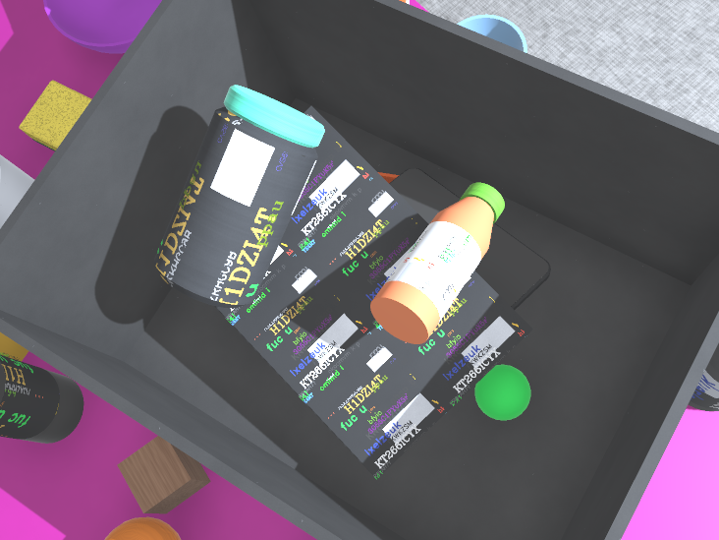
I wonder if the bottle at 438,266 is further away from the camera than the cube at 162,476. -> no
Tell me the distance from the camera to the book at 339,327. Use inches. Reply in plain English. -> Measured from the camera, the book at 339,327 is 22.4 inches away.
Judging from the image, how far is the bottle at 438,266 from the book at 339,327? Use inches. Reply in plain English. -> The segment joining the bottle at 438,266 and the book at 339,327 has a length of 4.2 inches.
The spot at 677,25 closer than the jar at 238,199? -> no
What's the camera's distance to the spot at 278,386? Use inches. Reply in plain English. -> The range from the camera to the spot at 278,386 is 25.7 inches.
